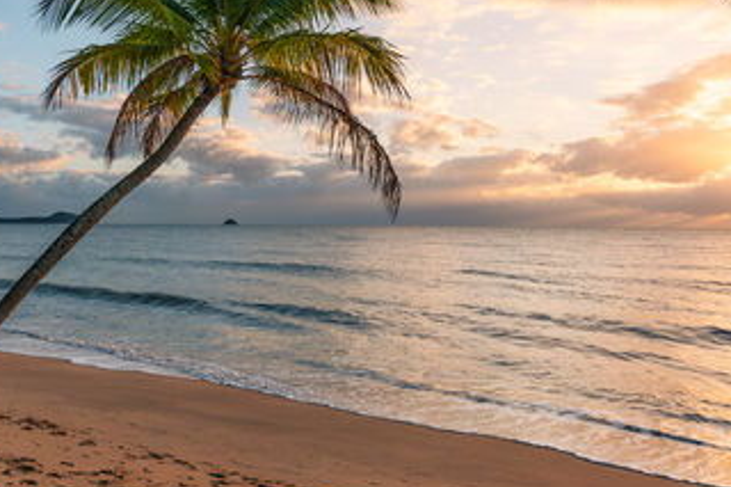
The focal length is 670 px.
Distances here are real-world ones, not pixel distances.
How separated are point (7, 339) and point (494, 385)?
12.1 metres

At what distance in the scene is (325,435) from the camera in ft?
33.9

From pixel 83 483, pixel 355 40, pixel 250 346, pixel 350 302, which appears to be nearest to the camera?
pixel 83 483

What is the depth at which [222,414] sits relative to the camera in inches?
432

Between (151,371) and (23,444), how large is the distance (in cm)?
644

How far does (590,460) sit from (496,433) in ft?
4.75

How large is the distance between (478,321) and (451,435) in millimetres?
13138

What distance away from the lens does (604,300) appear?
31.1 m

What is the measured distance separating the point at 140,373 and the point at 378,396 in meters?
4.92

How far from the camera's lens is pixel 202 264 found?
145 ft

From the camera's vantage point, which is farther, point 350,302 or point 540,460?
point 350,302

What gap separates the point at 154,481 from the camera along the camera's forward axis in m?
7.10

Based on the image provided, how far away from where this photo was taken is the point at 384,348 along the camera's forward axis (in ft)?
60.3

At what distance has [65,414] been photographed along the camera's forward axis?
972 cm

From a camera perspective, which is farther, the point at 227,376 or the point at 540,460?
the point at 227,376

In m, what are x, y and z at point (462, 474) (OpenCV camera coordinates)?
(1.14, 2.93, 9.16)

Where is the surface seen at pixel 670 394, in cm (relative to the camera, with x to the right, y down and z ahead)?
(595, 300, 1526)

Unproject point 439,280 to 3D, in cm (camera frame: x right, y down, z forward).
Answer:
(369, 192, 3833)

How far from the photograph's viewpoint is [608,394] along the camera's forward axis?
1479 cm

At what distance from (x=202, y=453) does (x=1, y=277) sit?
3080cm

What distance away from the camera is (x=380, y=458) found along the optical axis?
30.9 ft

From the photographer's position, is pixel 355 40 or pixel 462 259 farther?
pixel 462 259

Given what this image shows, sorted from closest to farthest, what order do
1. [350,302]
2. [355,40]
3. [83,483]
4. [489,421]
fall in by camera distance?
[83,483]
[355,40]
[489,421]
[350,302]
